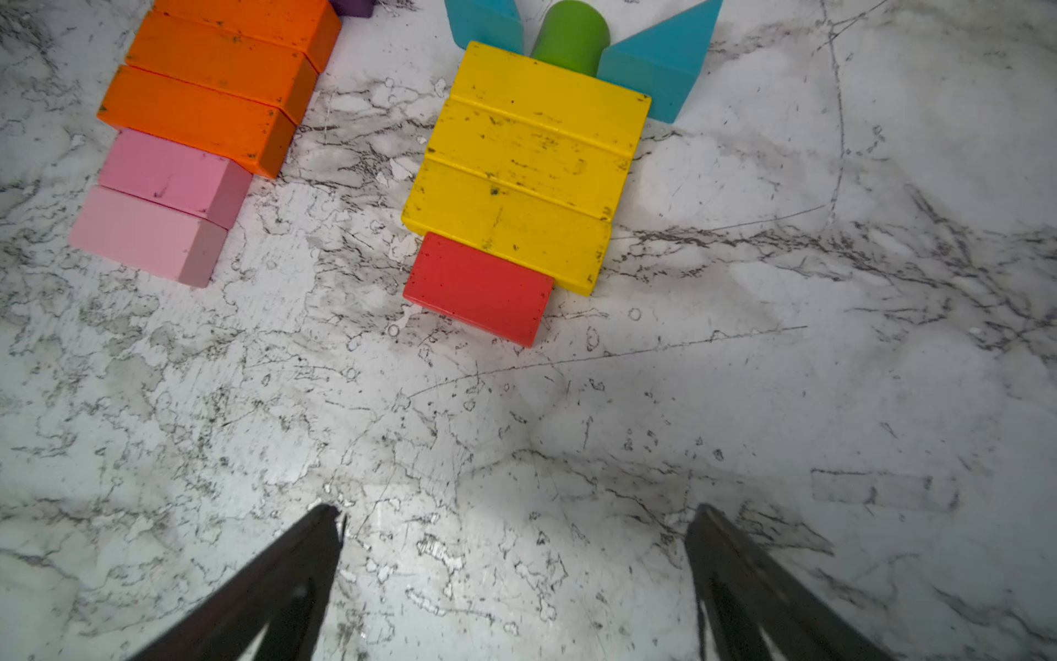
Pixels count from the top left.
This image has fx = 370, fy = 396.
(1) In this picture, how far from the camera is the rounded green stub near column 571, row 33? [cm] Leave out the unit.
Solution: 17.5
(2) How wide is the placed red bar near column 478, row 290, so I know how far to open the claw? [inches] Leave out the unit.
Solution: 1.2
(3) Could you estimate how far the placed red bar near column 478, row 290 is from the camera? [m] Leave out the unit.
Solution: 0.161
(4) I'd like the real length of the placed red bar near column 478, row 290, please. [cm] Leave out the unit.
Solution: 6.0
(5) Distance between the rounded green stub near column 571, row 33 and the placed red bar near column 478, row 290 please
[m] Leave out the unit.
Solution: 0.123
